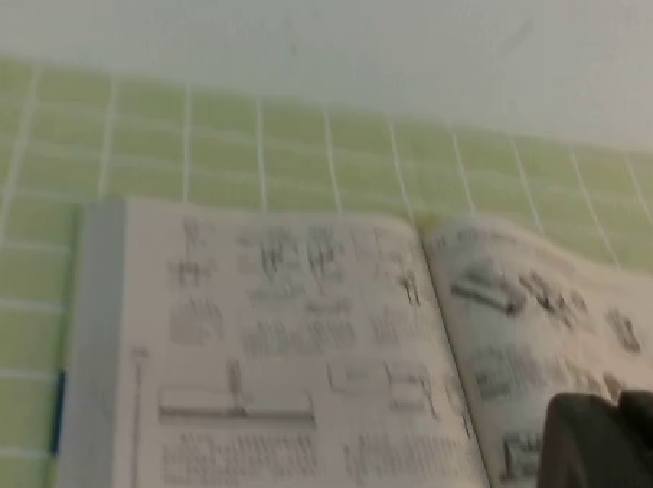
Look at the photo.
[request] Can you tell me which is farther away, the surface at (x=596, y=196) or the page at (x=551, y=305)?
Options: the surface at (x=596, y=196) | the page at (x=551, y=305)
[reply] the surface at (x=596, y=196)
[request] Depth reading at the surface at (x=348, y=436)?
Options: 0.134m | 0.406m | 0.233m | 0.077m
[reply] 0.406m
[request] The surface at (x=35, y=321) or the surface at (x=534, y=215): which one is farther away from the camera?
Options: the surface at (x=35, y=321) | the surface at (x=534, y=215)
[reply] the surface at (x=534, y=215)
